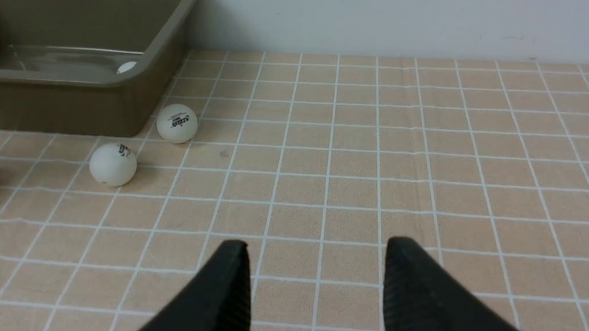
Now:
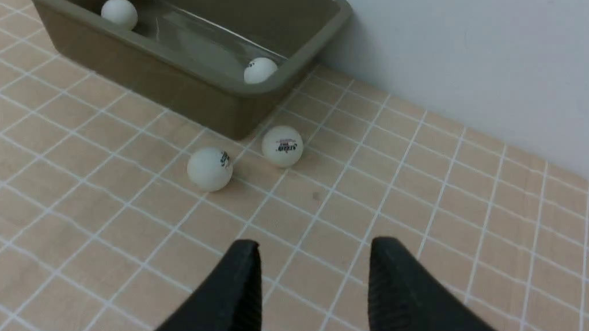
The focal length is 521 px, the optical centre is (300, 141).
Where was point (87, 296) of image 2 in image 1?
[33, 310]
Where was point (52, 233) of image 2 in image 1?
out of view
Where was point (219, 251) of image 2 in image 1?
[148, 230]
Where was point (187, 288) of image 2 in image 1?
[130, 267]
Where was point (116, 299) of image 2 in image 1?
[62, 300]
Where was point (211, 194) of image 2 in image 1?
[123, 187]
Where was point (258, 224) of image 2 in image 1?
[177, 194]
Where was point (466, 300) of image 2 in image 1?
[380, 183]
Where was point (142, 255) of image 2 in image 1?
[75, 258]
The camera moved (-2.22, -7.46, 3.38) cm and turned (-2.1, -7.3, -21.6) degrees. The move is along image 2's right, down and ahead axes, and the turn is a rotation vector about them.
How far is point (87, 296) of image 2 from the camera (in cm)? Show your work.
In image 1: (33, 310)
Lens distortion: small
Without the rotation = (33, 310) rotated by (2.1, 7.3, 21.6) degrees = (76, 190)
Shift in y = 190 - 296 = -106 px
Pixels from centre = 190 - 141 = 49 px
Depth = (focal length × move down - pixels from centre × move ahead) / shift = (521 × (-7.46) - 49 × 3.38) / (-106) = (-3886.66 - 165.62) / (-106) = -4052.28 / (-106) = 38.2 cm
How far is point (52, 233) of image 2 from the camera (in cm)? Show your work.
In image 1: out of view, so can't triangulate
Depth by eye ≈ 41.5 cm
